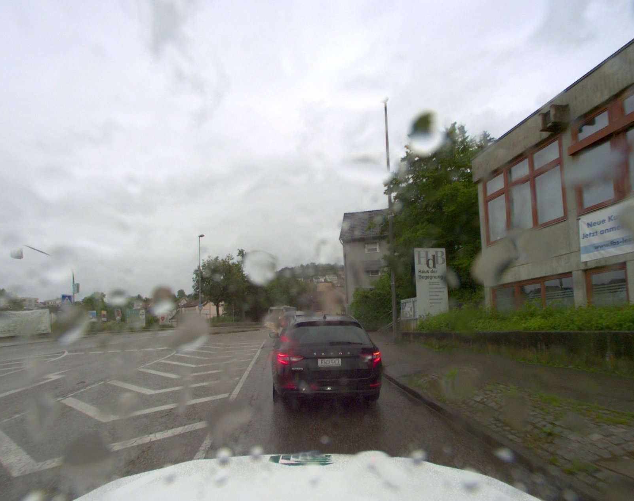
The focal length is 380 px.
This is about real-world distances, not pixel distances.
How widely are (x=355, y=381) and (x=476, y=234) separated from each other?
566 inches

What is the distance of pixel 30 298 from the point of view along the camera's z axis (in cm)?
2744

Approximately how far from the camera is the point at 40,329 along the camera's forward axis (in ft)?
87.5

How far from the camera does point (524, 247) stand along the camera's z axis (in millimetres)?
12857

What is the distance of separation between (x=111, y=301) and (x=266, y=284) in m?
25.0

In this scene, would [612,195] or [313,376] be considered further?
[612,195]

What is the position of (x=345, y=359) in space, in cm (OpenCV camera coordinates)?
(38, 149, 520)

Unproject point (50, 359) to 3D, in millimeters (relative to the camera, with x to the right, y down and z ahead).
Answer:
(-9414, 3762, 12533)

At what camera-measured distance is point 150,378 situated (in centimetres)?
858

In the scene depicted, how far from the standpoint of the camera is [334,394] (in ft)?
16.7

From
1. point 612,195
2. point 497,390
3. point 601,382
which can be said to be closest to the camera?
point 497,390

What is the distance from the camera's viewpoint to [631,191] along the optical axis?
32.0 feet

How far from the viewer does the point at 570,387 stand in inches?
233

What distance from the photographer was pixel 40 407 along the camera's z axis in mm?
5851

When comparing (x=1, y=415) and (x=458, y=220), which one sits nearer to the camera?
(x=1, y=415)

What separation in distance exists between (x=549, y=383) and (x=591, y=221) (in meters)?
6.27

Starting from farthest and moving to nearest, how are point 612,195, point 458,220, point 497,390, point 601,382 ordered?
1. point 458,220
2. point 612,195
3. point 601,382
4. point 497,390

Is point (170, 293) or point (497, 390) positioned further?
point (170, 293)

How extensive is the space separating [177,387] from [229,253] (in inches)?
1634

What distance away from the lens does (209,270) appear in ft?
146

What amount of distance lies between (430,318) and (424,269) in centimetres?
230

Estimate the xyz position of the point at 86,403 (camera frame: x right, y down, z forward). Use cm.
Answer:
(-399, 259, 609)

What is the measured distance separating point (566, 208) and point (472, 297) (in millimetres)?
5953
